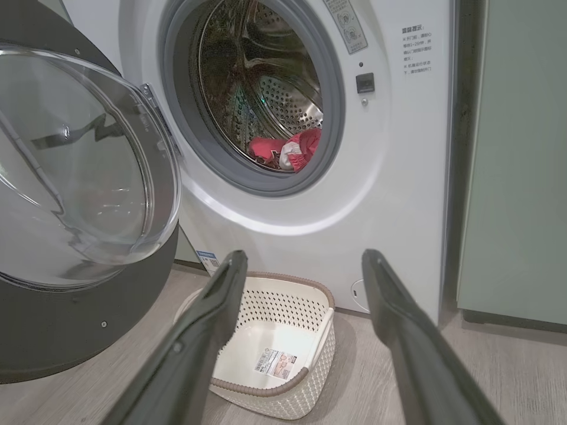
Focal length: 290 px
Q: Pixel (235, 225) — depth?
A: ~665 millimetres
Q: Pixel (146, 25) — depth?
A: ~505 millimetres
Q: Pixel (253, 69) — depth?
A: ~860 millimetres
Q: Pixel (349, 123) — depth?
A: ~433 millimetres
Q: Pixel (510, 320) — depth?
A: ~492 millimetres
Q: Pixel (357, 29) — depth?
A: ~365 millimetres
